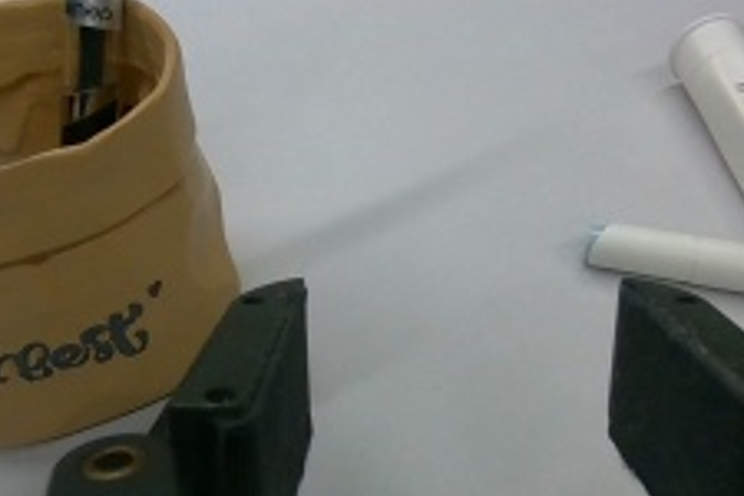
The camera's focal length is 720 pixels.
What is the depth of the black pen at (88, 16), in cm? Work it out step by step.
True span ≈ 1.1 cm
Endpoints: (69, 16), (122, 16)
Span in the image = 122 − 69 = 53 px
Distance from the camera = focal length × true span ÷ span in the image = 720 × 1.1 ÷ 53 = 14.9 cm
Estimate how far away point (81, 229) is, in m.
0.133
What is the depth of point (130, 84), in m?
0.168
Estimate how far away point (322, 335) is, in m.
0.192
